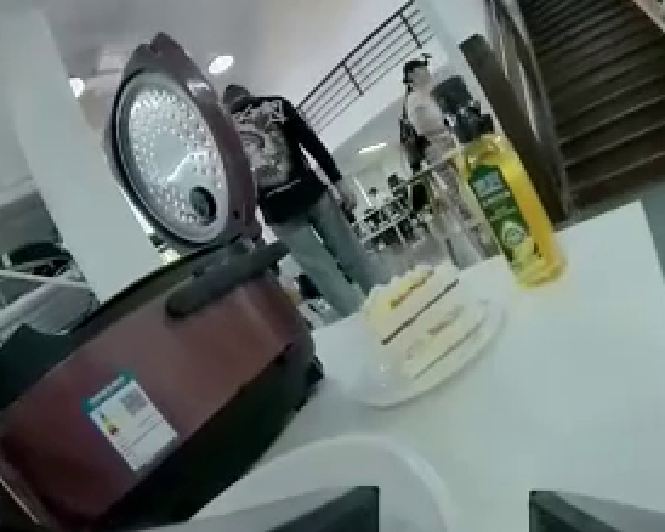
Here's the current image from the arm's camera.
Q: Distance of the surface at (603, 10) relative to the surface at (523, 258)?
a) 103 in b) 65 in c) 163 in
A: c
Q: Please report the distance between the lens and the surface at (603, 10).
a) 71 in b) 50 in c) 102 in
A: c
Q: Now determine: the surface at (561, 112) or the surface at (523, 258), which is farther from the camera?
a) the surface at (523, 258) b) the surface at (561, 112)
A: b
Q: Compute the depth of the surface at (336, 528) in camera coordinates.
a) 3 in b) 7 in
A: a
